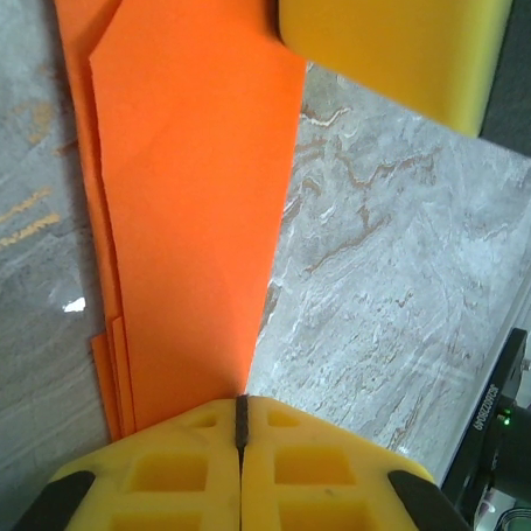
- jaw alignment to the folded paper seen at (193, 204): 8 mm left / 46 mm up
